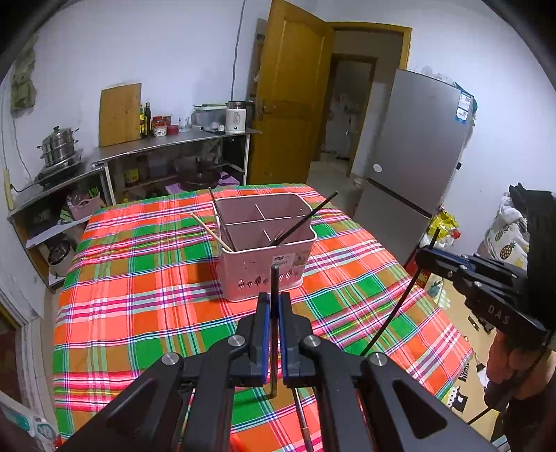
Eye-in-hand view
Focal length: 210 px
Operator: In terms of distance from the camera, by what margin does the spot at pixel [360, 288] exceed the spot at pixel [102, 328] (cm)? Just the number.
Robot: 15.7
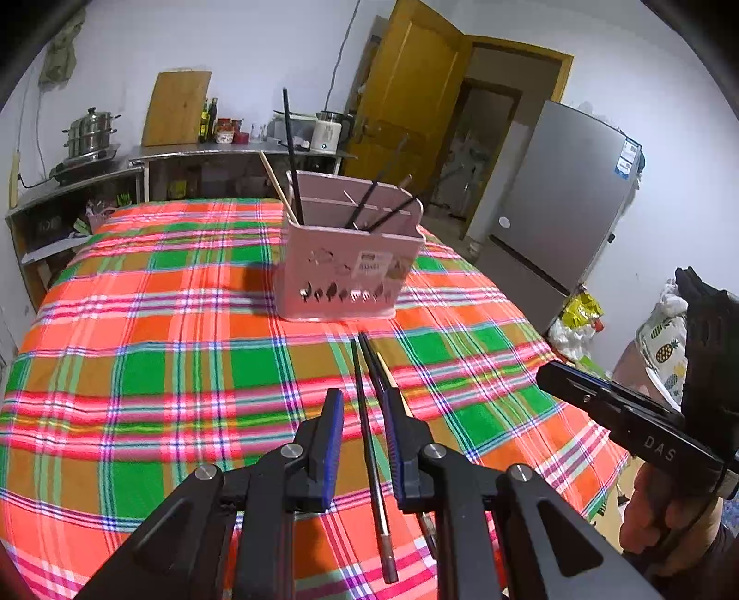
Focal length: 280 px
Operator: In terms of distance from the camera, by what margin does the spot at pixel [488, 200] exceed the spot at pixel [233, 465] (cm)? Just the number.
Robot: 256.9
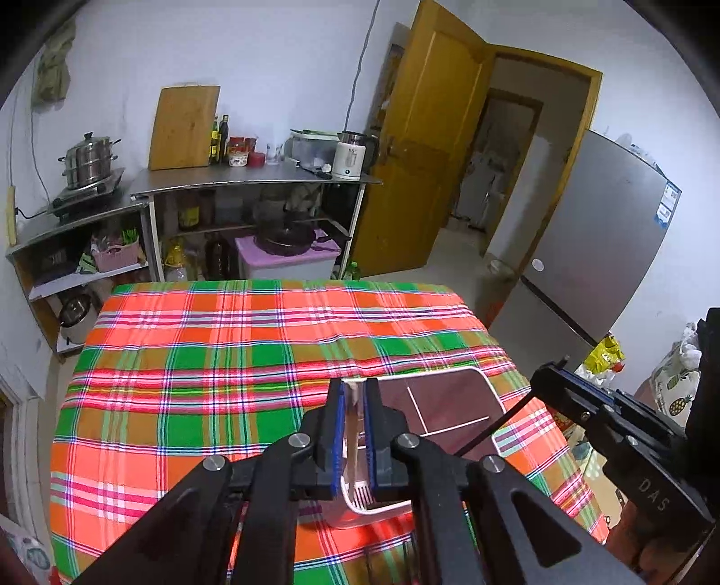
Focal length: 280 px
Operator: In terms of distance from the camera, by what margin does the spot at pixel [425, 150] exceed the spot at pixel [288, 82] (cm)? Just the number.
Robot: 40.3
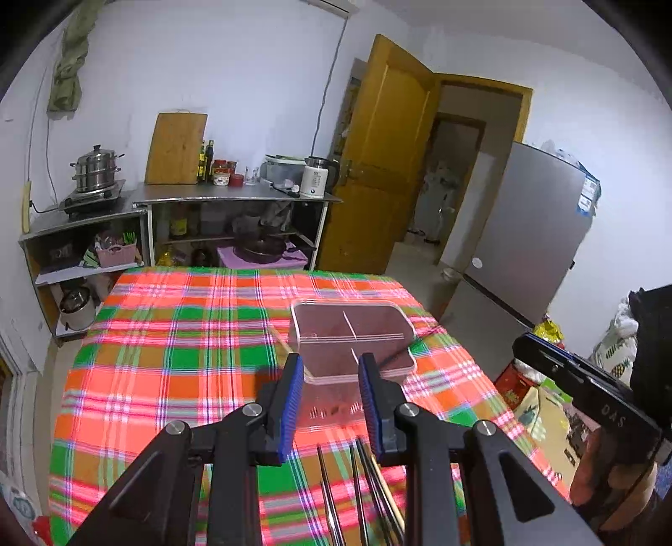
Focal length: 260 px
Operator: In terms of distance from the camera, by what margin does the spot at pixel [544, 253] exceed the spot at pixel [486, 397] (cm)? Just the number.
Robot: 46.8
